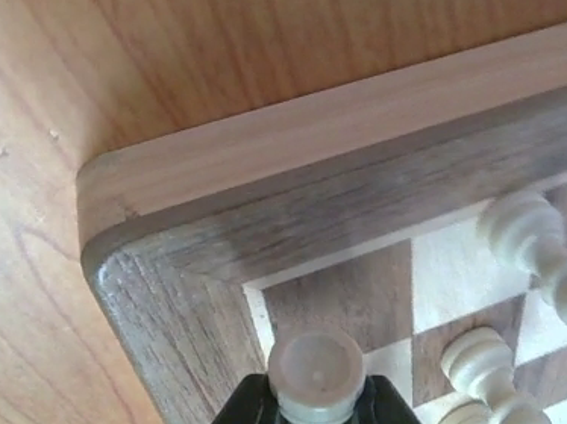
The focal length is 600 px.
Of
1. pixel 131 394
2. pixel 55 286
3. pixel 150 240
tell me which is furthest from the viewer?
pixel 131 394

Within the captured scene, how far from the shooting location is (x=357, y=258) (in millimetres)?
112

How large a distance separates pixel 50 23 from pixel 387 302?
0.266 ft

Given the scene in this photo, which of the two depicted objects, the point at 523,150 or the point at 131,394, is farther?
the point at 131,394

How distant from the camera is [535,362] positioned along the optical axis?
15.9 centimetres

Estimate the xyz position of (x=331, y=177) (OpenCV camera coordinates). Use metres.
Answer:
(0.008, -0.006, 0.098)

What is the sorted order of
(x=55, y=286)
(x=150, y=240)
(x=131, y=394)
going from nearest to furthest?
(x=150, y=240) < (x=55, y=286) < (x=131, y=394)

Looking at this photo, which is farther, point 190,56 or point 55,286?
point 55,286

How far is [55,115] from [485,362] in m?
0.104

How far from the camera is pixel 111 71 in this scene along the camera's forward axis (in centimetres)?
10.2

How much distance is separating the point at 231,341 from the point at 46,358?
0.049 metres

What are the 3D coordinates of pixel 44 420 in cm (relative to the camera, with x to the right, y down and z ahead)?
(-5.8, 5.1, 14.8)

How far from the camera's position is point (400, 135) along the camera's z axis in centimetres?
10.1

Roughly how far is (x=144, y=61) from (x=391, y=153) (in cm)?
4.5

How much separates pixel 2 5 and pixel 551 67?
97 millimetres

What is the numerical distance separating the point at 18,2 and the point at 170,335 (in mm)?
61

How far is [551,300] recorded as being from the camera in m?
0.104

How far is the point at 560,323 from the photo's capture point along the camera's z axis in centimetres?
15.0

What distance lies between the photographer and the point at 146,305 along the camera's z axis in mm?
103

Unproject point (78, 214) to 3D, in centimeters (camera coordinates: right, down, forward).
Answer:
(-3.5, 0.0, 10.4)

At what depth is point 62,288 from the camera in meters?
0.126

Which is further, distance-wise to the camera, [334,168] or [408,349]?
[408,349]

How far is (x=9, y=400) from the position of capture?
14.1 cm
